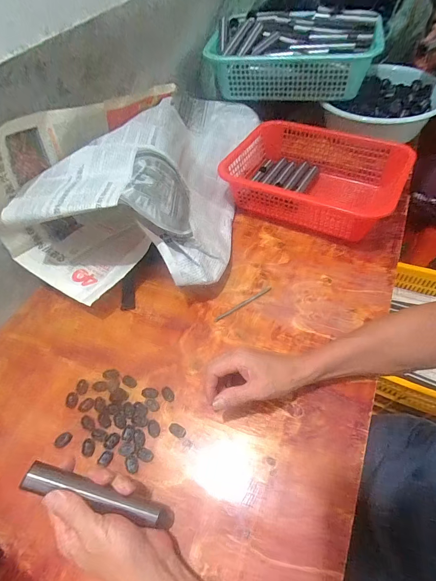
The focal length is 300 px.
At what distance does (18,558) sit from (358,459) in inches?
15.71

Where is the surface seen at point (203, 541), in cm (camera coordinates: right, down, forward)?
(-1.4, 27.7, 31.4)

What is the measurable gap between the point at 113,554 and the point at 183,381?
0.21 m

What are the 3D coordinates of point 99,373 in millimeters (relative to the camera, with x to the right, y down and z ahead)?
(-174, 127, 456)

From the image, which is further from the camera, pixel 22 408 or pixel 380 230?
pixel 380 230

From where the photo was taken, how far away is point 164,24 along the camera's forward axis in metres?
0.64

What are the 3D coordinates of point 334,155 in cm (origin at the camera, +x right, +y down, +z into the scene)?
(25.8, -29.4, 66.0)

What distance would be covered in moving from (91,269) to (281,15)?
689 millimetres

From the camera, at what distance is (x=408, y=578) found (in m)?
0.33

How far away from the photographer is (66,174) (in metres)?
0.51

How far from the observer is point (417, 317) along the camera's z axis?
1.234ft

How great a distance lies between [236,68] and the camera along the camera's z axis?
2.174ft

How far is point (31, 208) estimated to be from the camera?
449 mm

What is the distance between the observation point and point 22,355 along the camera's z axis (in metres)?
0.50

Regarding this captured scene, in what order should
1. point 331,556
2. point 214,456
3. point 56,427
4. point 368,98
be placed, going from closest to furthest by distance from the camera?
1. point 331,556
2. point 214,456
3. point 56,427
4. point 368,98

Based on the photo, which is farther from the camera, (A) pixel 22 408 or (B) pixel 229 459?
(A) pixel 22 408

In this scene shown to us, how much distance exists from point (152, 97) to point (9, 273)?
18.47 inches

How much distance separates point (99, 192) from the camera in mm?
451

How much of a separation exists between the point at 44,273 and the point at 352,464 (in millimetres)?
538

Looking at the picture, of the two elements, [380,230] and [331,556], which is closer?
[331,556]

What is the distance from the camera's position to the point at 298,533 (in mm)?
305

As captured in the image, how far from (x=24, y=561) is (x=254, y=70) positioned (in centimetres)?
87.6

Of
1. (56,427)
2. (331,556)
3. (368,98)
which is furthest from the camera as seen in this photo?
(368,98)
